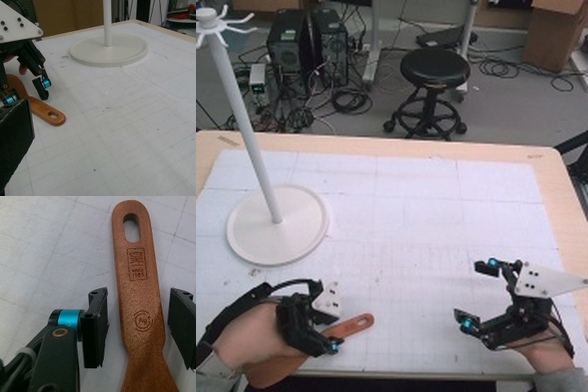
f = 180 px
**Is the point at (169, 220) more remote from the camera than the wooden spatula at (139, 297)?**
Yes.

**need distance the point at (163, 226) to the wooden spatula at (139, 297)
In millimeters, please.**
59 millimetres.

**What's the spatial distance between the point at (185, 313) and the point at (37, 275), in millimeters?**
91 millimetres.

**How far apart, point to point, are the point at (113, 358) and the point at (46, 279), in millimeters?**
65 millimetres.

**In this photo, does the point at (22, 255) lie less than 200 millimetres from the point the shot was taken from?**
Yes.

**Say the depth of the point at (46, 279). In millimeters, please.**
118 millimetres.

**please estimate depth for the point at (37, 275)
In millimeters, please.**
119 millimetres.

